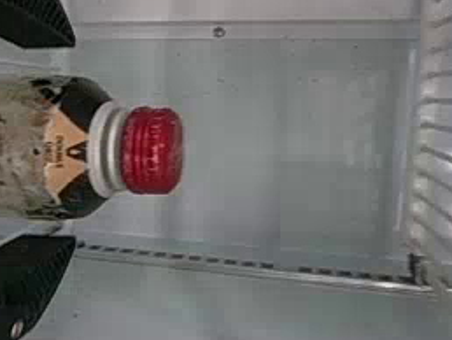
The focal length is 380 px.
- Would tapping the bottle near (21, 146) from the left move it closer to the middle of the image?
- Yes
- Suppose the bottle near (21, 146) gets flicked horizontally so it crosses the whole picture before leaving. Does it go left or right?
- Right
